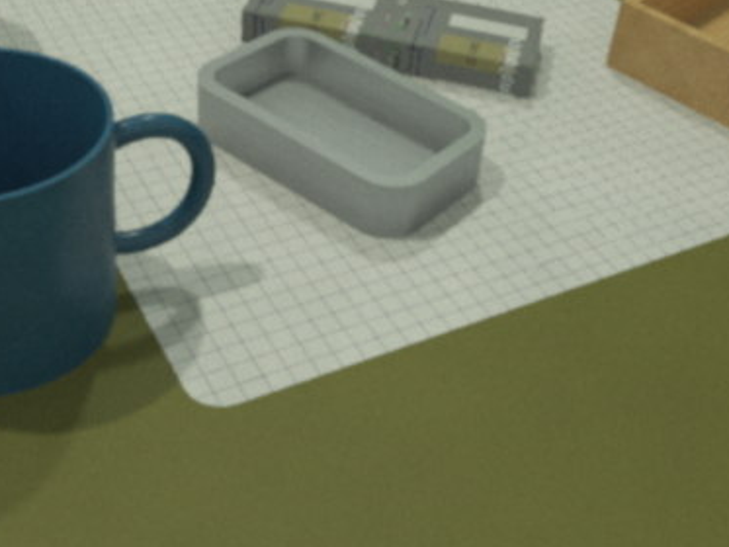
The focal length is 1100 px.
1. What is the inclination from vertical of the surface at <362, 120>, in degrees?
90°
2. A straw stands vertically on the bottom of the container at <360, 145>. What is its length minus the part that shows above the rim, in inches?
0.9 inches
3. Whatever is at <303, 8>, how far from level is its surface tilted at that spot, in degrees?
0°
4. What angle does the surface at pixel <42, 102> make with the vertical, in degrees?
2°
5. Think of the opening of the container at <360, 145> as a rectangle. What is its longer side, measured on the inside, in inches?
4.7 inches
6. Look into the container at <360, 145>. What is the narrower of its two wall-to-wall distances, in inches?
2.6 inches
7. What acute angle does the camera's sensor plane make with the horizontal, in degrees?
49°
